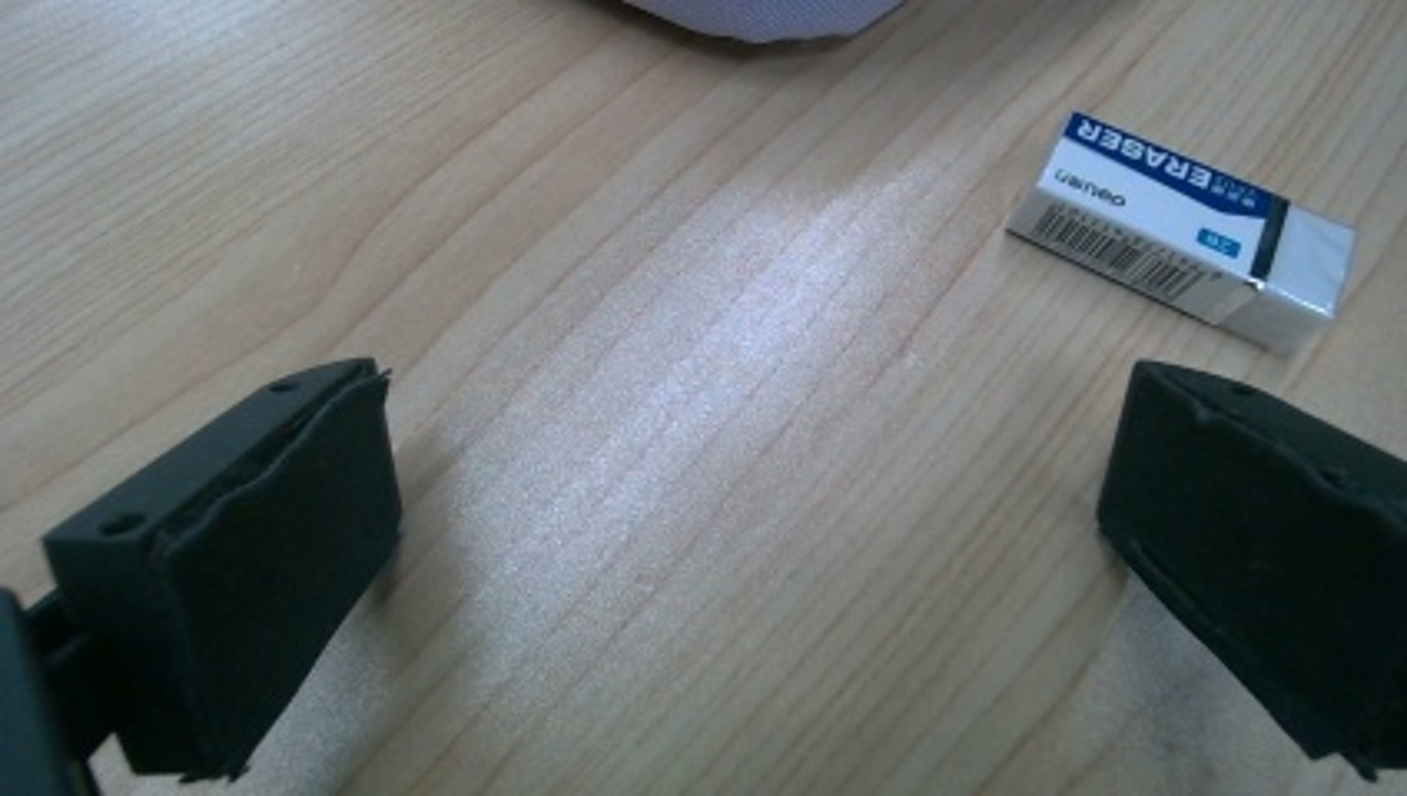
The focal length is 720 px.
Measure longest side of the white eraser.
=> 0.043 metres.
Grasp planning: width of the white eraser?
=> 0.020 metres.
